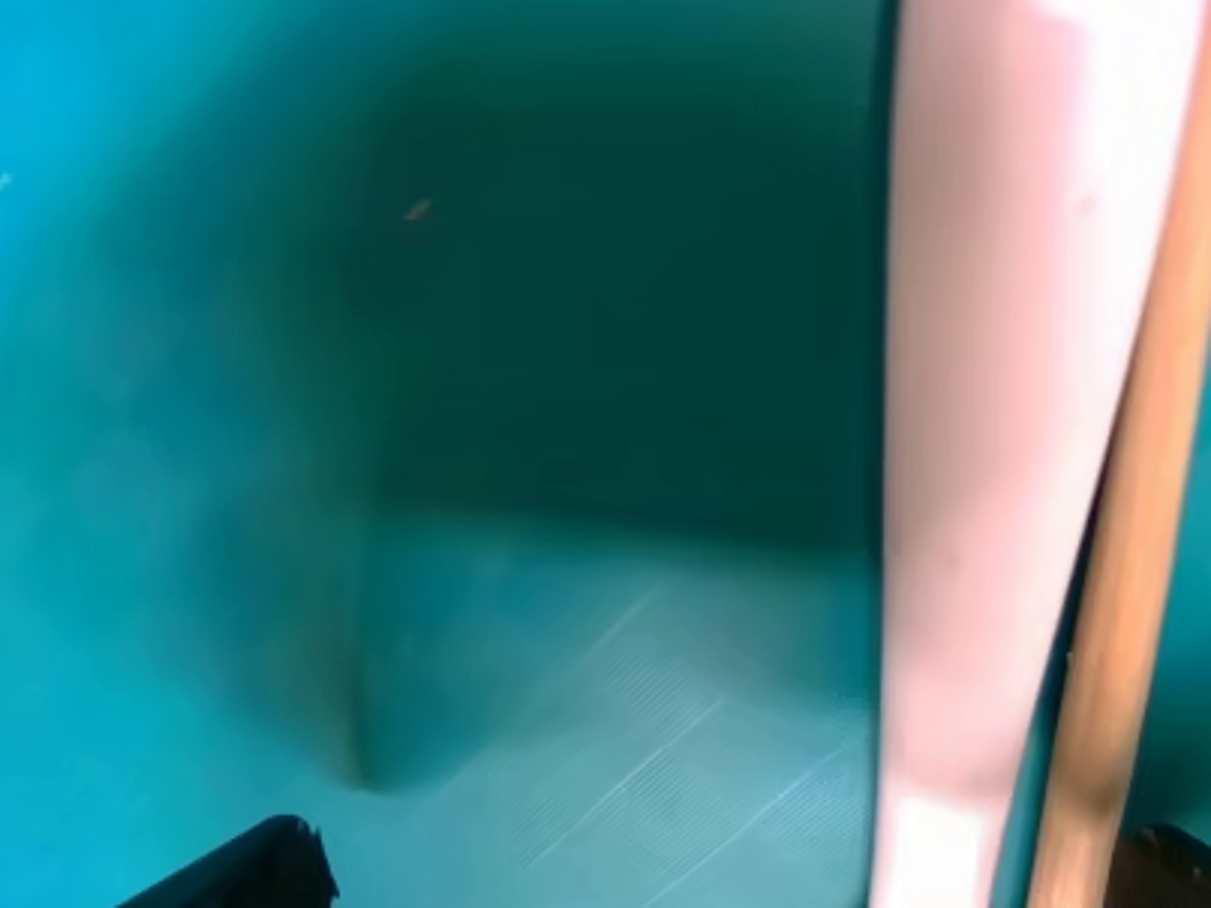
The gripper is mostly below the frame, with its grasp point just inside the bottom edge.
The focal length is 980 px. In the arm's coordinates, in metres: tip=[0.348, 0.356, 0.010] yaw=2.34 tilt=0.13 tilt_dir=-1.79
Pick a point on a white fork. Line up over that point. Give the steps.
White fork: pixel (1011, 431)
Spot straight below the gripper: (722, 802)
Offset right in the picture ≈ 0.025 m
Offset up in the picture ≈ 0.044 m
Picture right, in the arm's axes = (cos(yaw), sin(yaw)) = (cos(2.34), sin(2.34)) = (-0.696, 0.718)
Picture up, in the arm's axes = (-sin(yaw), cos(yaw)) = (-0.718, -0.696)
Move = offset right × picture right + offset up × picture up = 0.025 × (-0.696, 0.718) + 0.044 × (-0.718, -0.696) = (-0.049, -0.013) m
New position = tip + move = (0.348, 0.356) + (-0.049, -0.013) = (0.299, 0.343) m
Length of the move = √((-0.049)² + (-0.013)²) = 0.051 m
Lined up to begin with (within 0.02 m)? 0.051 ≥ 0.02, so no
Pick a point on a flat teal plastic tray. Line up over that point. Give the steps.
Flat teal plastic tray: pixel (575, 311)
Spot straight below the gripper: (722, 802)
Offset right in the picture ≈ -0.014 m
Offset up in the picture ≈ 0.052 m
Picture right, in the arm's axes = (cos(yaw), sin(yaw)) = (cos(2.34), sin(2.34)) = (-0.696, 0.718)
Picture up, in the arm's axes = (-sin(yaw), cos(yaw)) = (-0.718, -0.696)
Move = offset right × picture right + offset up × picture up = -0.014 × (-0.696, 0.718) + 0.052 × (-0.718, -0.696) = (-0.028, -0.046) m
New position = tip + move = (0.348, 0.356) + (-0.028, -0.046) = (0.320, 0.310) m
Length of the move = √((-0.028)² + (-0.046)²) = 0.054 m
Lined up to begin with (within 0.02 m)? 0.054 ≥ 0.02, so no
